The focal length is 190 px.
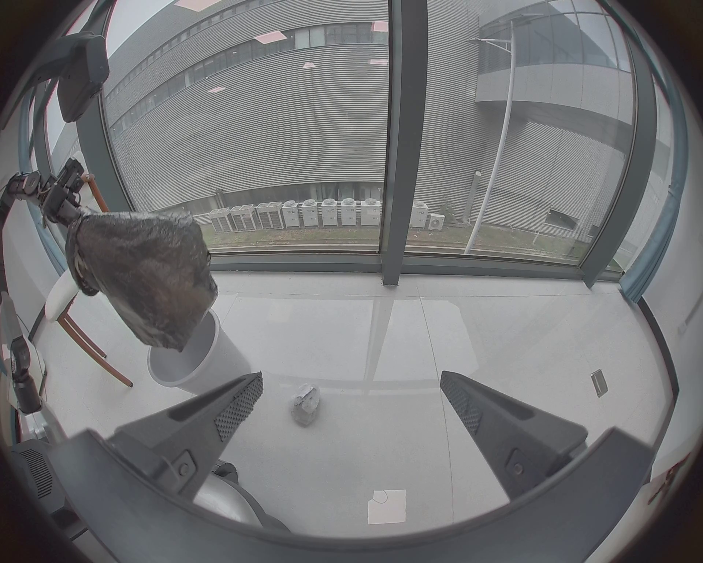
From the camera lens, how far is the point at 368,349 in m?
0.581

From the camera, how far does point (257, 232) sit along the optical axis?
81.1cm

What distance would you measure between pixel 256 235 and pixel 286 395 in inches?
27.30

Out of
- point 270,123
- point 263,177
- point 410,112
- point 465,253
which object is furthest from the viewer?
point 465,253

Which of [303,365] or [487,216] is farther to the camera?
[487,216]

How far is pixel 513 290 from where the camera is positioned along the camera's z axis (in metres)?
0.733

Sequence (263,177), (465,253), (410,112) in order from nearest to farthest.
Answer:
(410,112)
(263,177)
(465,253)

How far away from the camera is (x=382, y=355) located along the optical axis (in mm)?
566

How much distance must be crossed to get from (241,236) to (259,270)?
0.191 m

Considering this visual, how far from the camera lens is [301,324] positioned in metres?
0.653

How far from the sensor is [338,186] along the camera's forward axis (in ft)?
2.172

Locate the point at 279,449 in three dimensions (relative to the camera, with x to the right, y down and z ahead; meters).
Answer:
(-0.187, 0.428, 0.374)

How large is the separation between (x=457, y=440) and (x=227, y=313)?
89.0 cm

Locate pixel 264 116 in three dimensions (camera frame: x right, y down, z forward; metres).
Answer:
(-0.295, -0.563, 0.479)

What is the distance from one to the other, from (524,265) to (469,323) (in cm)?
57.5

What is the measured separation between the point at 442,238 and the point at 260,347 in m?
0.851

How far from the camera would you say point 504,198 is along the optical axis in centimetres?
63.1

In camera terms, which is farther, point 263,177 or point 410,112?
point 263,177

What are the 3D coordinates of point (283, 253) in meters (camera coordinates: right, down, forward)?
(-0.327, -0.141, 0.872)

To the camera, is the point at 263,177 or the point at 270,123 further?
the point at 263,177

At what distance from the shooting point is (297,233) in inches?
31.91

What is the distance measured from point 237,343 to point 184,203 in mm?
721

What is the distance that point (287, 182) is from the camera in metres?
0.654
